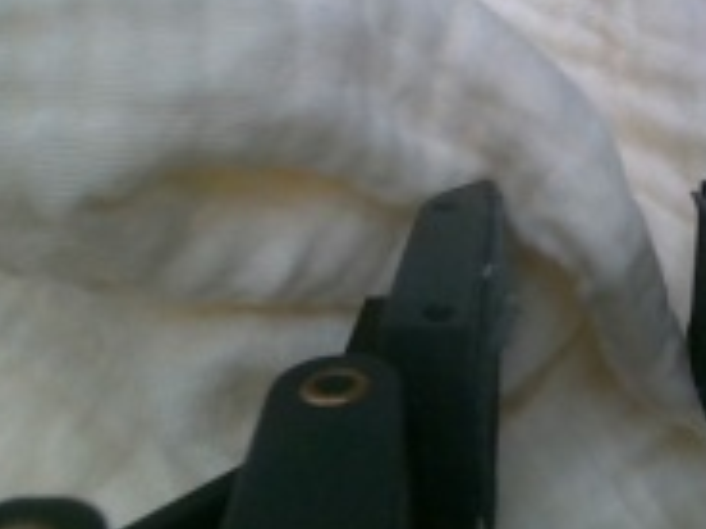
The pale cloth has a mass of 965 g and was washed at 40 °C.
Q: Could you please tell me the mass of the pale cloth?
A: The pale cloth has a mass of 965 g.
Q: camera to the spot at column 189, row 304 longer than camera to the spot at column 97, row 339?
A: nope
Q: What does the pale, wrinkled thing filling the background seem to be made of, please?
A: It seems to be made of soft woven cloth.
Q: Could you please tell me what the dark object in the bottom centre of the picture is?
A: A black gripper finger
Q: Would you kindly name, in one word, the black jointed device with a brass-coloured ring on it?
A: Gripper
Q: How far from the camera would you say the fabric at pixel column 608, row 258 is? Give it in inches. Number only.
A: 3.6
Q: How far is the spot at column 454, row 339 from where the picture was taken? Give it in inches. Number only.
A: 2.8
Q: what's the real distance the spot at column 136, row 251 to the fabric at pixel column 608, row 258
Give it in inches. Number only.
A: 2.0
